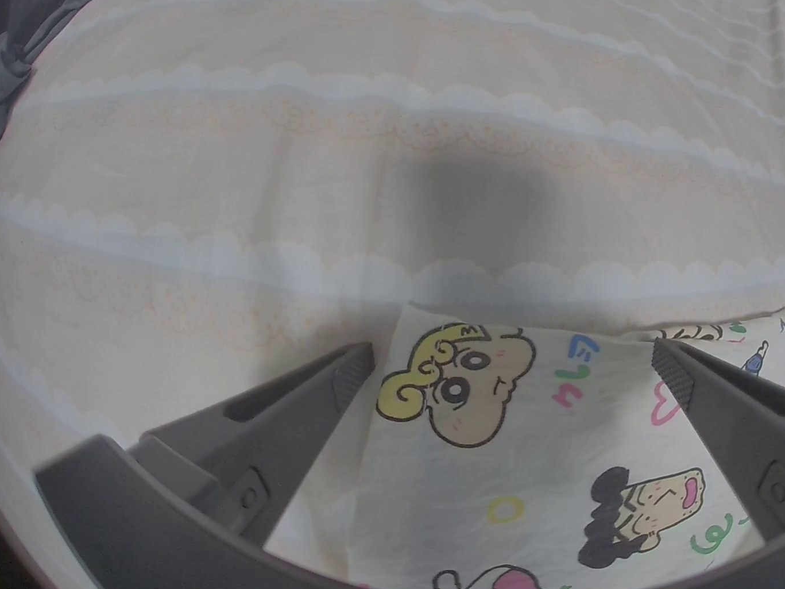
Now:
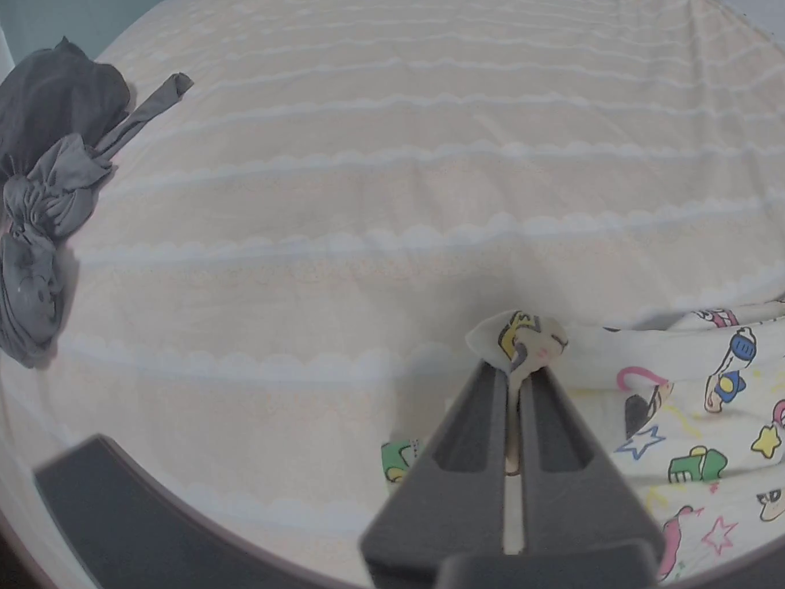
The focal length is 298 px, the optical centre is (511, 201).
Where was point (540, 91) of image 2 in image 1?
[616, 35]
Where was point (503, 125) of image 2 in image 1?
[563, 73]
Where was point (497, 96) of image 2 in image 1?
[555, 24]
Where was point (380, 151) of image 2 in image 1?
[340, 78]
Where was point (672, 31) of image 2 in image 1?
[752, 13]
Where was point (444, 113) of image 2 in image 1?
[468, 30]
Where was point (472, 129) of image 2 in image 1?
[512, 67]
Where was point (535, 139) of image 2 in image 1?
[609, 110]
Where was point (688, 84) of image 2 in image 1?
[772, 83]
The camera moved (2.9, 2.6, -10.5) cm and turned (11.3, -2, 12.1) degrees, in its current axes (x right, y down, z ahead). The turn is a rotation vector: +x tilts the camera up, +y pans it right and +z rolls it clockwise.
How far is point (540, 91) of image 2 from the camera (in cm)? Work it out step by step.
In image 1: (616, 35)
Lens distortion: too large to triangulate
Depth by eye ≈ 31.7 cm
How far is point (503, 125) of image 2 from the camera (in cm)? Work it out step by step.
In image 1: (563, 73)
Lens distortion: small
Without the rotation = (563, 73) rotated by (-11.3, 2, -12.1) degrees = (550, 129)
Disparity in x = 550 - 503 = 47 px
Pixels from centre = 550 - 511 = 39 px
Depth = (focal length * move right - pixels from centre * move ahead) / disparity = (298 * 2.9 - 39 * (-10.5)) / 47 = (864.2 - (-409.5)) / 47 = 1273.7 / 47 = 27.1 cm
